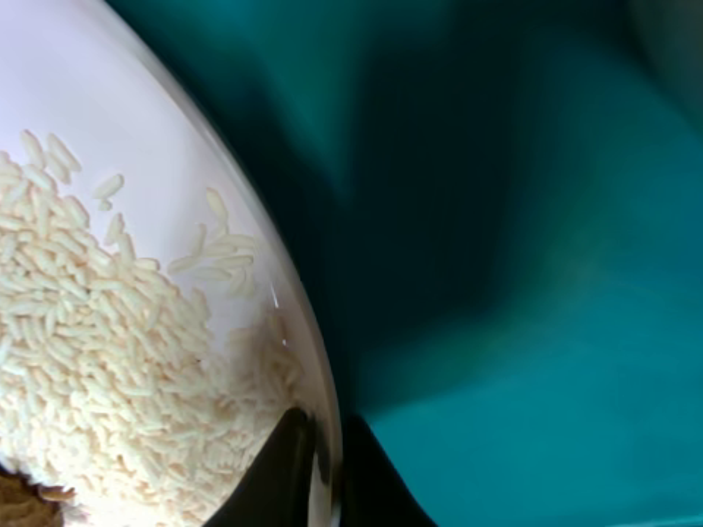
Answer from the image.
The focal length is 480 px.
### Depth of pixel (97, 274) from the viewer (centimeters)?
Looks like 8.3cm.

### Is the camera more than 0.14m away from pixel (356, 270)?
No.

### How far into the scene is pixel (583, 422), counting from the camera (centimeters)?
It's 9.4cm away.

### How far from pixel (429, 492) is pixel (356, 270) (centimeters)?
About 5.8cm.

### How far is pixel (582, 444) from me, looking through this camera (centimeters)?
It's 9.6cm away.

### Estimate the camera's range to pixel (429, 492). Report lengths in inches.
About 4.3in from the camera.

